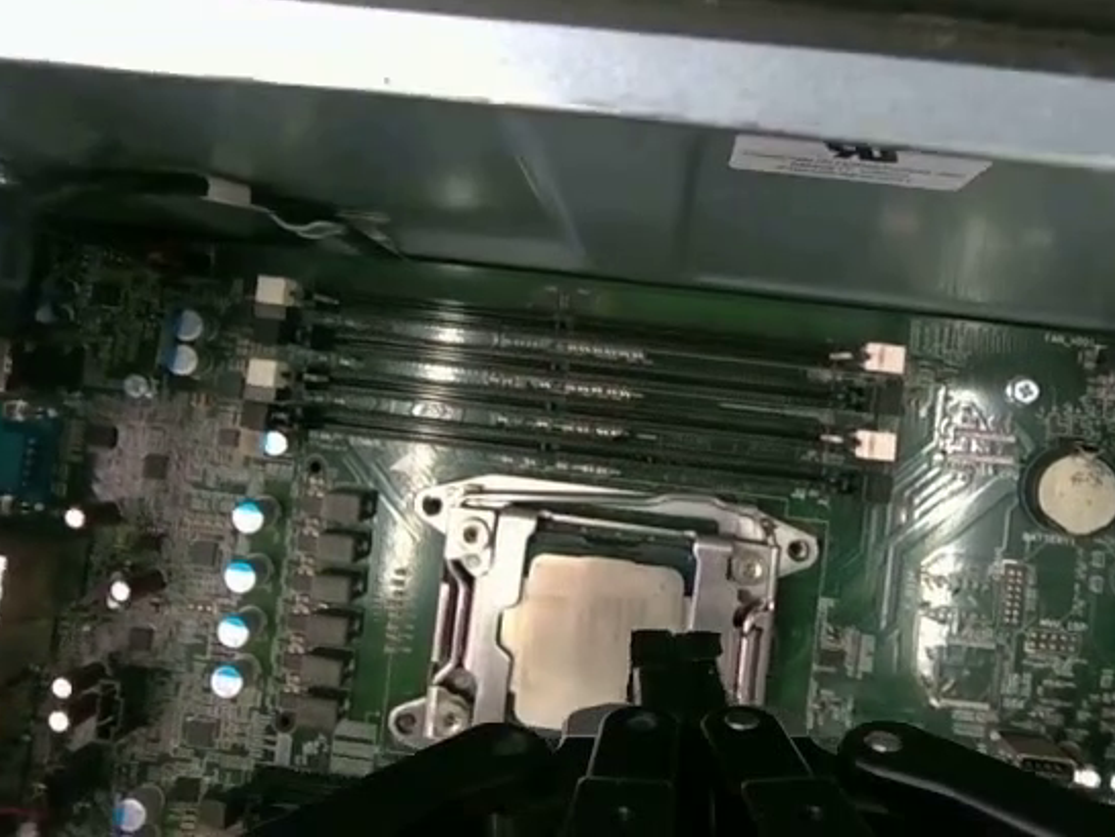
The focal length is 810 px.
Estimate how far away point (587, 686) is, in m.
0.197
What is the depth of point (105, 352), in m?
0.214
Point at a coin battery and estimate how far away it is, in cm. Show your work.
Location: (1077, 493)
Edge pixels: (1073, 446), (1073, 535)
Span in pixels = 535 - 446 = 89 px
Physical span ≈ 2.2 cm
Depth = focal length * physical span / span in pixels = 810 * 2.2 / 89 = 20.0 cm
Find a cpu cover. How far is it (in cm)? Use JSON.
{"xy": [468, 597], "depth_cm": 20.3}
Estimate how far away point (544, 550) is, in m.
0.202
